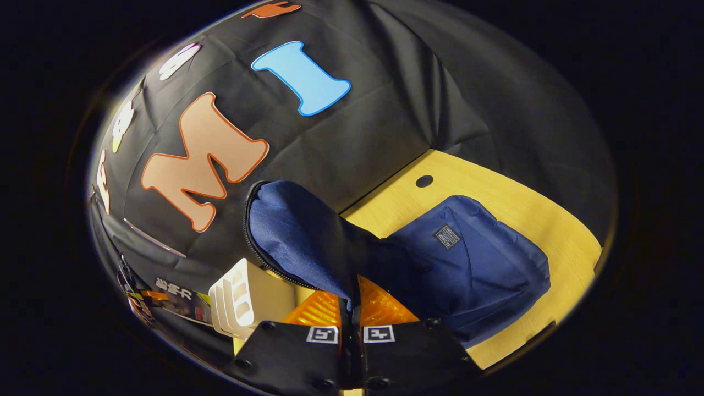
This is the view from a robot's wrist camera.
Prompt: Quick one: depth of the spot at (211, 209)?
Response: 14.3 inches.

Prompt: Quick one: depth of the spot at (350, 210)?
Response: 21.0 inches.

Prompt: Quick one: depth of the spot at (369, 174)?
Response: 19.3 inches.

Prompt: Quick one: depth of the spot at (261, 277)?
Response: 14.9 inches.

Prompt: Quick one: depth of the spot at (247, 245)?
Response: 18.3 inches.

